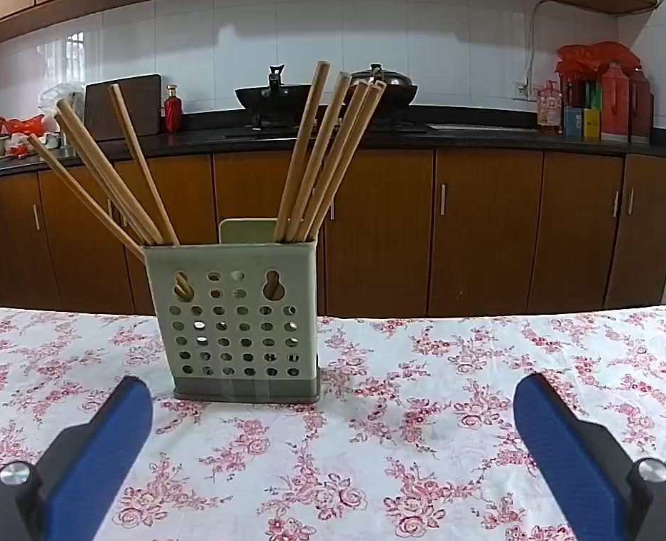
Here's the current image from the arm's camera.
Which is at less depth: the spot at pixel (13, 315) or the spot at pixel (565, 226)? The spot at pixel (13, 315).
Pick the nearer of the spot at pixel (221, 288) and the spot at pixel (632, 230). The spot at pixel (221, 288).
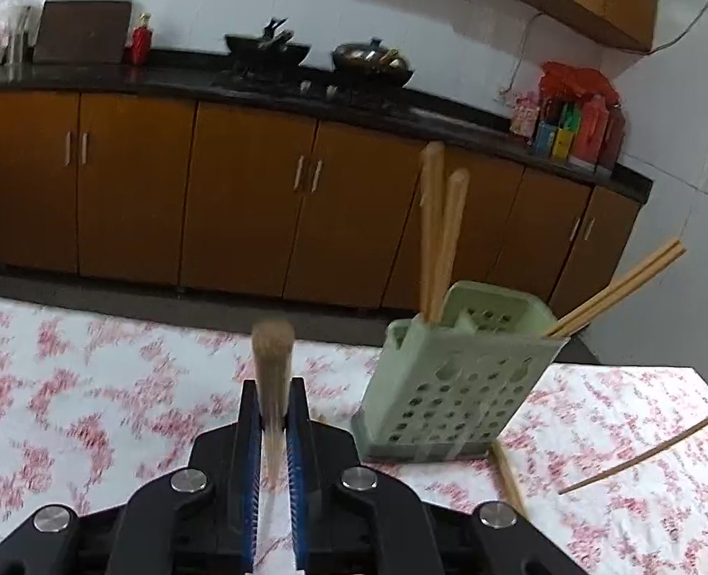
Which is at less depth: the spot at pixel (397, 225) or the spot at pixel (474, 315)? The spot at pixel (474, 315).
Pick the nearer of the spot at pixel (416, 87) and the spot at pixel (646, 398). The spot at pixel (646, 398).
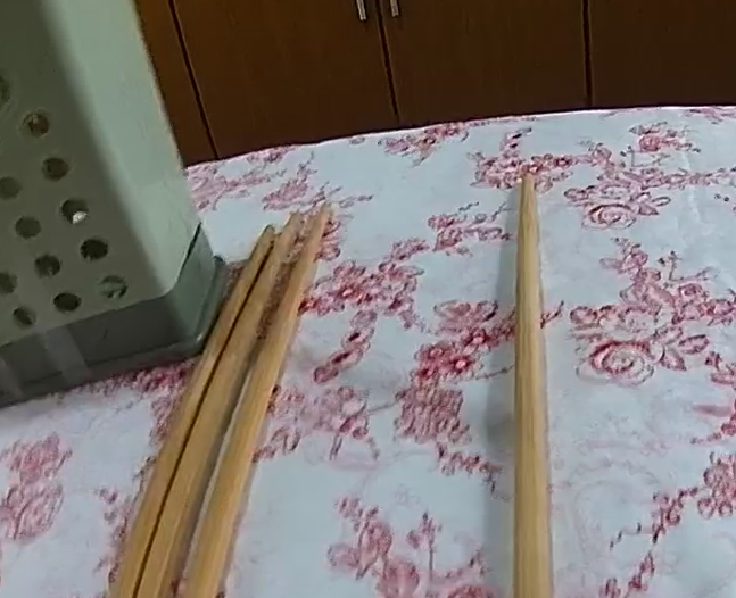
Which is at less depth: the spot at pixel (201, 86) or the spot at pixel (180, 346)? The spot at pixel (180, 346).
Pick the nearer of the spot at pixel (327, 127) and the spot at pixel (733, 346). The spot at pixel (733, 346).
